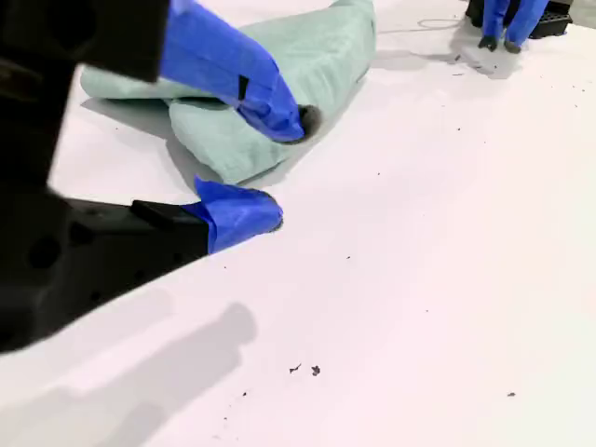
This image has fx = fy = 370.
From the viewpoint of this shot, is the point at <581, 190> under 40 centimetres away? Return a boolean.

true

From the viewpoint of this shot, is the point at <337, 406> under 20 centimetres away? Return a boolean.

true

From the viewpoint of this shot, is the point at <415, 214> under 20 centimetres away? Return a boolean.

true

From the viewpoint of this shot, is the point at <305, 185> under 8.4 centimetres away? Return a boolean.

false

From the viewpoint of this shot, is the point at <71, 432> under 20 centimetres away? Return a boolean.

true

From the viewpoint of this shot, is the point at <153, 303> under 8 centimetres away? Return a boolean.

false

